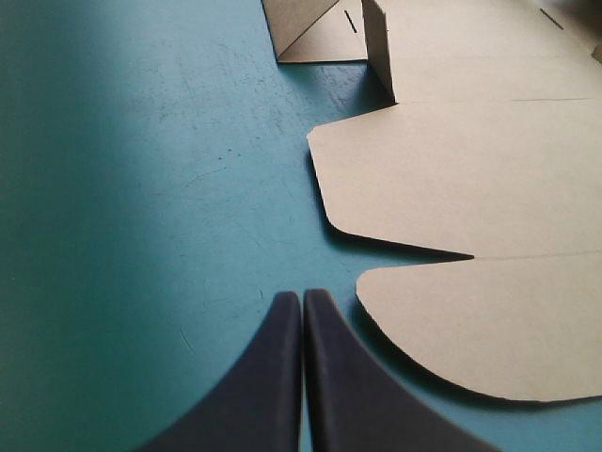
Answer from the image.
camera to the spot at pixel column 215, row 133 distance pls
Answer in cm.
42.6
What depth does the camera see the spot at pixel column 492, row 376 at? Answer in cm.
27.9
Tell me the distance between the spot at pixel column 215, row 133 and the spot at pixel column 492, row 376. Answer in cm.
29.3
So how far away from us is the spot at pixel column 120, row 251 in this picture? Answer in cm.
32.9
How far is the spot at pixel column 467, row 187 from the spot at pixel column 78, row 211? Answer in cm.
31.0
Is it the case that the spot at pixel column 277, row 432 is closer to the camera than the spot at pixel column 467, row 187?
Yep.
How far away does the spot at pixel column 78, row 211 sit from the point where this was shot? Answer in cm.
35.3
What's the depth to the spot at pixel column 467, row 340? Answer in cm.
29.4
